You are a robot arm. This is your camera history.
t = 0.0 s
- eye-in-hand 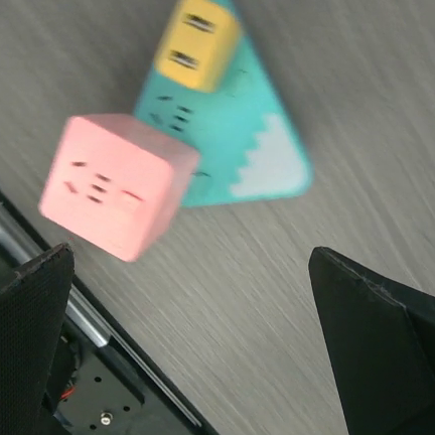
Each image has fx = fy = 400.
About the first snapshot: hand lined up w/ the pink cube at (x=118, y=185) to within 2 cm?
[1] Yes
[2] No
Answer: 2
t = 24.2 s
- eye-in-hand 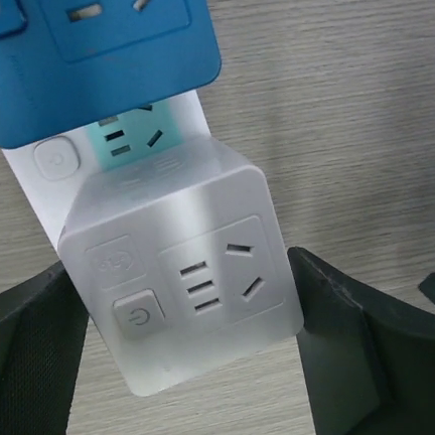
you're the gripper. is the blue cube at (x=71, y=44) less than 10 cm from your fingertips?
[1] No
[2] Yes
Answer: 2
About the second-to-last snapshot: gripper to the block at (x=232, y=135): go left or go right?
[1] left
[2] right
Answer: 2
